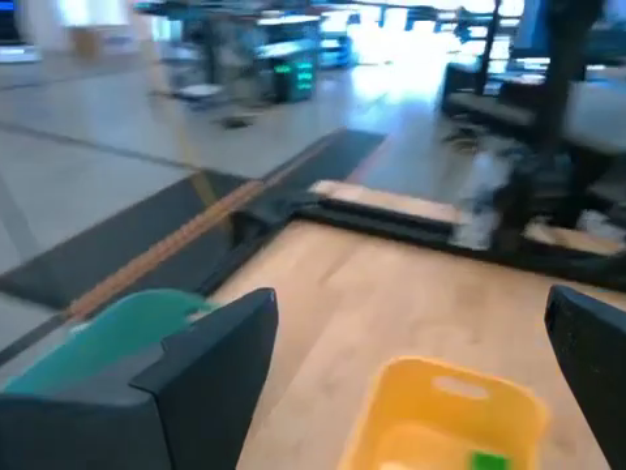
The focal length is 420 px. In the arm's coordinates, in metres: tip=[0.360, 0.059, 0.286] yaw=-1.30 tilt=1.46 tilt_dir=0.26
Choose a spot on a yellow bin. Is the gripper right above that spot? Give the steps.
Yellow bin: pixel (446, 405)
Where the gripper would land: below the image
Gap right in the image ~ 0.077 m
Gap up in the image ~ 0.188 m
Image right, in the arm's axes = (cos(yaw), sin(yaw)) = (cos(-1.30), sin(-1.30)) = (0.267, -0.964)
Image up, in the arm's axes = (-sin(yaw), cos(yaw)) = (0.964, 0.267)
Move = gap right * image right + gap up * image up = 0.077 * (0.267, -0.964) + 0.188 * (0.964, 0.267) = (0.202, -0.024) m
Goal = tip + move = (0.360, 0.059) + (0.202, -0.024) = (0.562, 0.035) m
Distance to move = sqrt(0.202**2 + (-0.024)**2) = 0.203 m
Lined up (within 0.02 m)? 0.203 >= 0.02, so no
